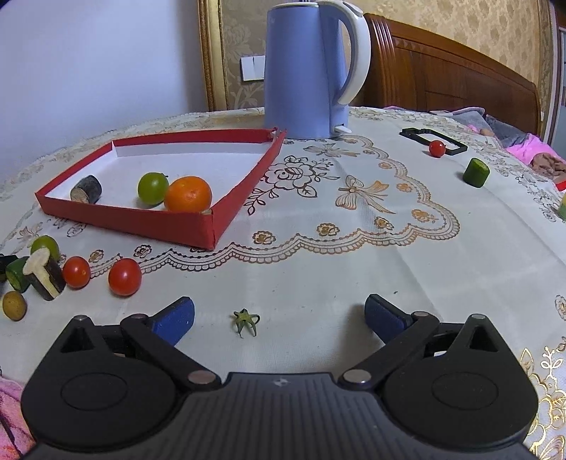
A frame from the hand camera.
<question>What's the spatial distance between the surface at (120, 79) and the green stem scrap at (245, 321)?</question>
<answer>40.5 inches</answer>
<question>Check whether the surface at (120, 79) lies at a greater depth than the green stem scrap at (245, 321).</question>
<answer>yes</answer>
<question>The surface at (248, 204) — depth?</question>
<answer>9.9 inches</answer>
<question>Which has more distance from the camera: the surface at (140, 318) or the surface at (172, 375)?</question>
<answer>the surface at (140, 318)</answer>
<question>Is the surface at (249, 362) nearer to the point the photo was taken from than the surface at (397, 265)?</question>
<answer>yes</answer>
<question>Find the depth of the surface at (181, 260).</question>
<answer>7.7 inches</answer>
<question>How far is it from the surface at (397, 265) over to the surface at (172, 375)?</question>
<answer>6.6 inches</answer>
